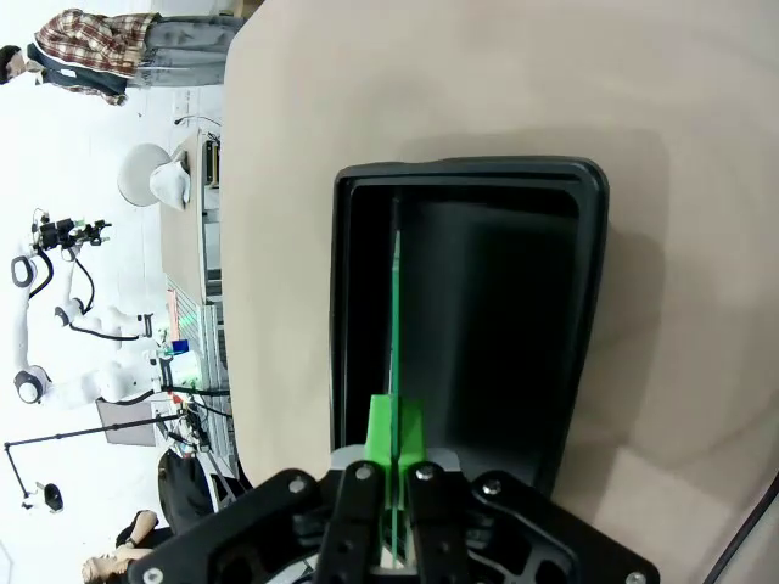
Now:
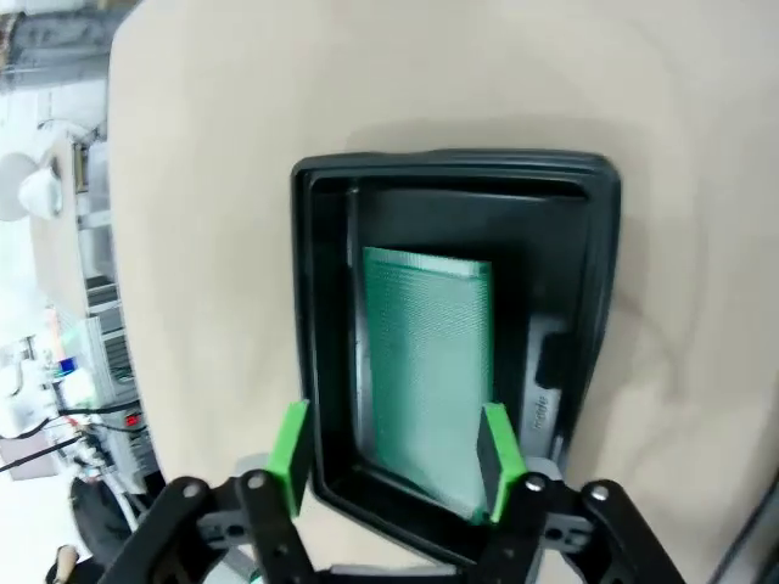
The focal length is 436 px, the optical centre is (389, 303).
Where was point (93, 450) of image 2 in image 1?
[191, 428]
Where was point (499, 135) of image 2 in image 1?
[521, 146]
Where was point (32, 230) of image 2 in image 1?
[161, 217]
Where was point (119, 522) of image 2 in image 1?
[203, 499]
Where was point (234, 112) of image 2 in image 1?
[314, 123]
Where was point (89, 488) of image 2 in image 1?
[181, 462]
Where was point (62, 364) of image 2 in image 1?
[174, 344]
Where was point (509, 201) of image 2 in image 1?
[526, 215]
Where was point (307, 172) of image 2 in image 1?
[348, 180]
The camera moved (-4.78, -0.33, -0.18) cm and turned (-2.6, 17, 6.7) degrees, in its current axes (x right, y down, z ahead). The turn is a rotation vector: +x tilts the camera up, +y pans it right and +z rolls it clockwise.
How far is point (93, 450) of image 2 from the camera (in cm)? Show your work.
Match in image 1: (191, 428)
Lens distortion: too large to triangulate
Depth by eye ≈ 135.4 cm
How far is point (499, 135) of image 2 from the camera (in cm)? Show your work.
Match in image 1: (521, 146)
Lens distortion: too large to triangulate
Depth by eye ≈ 16.1 cm
